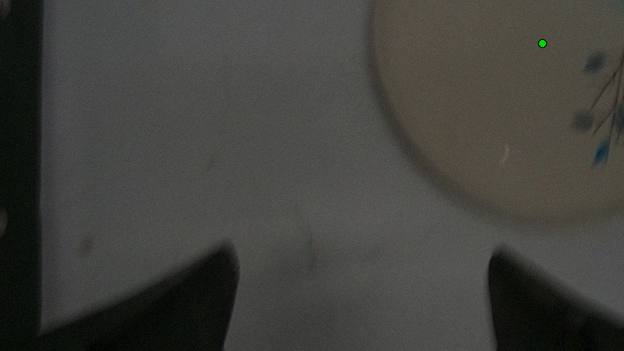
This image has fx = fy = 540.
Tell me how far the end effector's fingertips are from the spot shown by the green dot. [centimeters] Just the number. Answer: 21.8
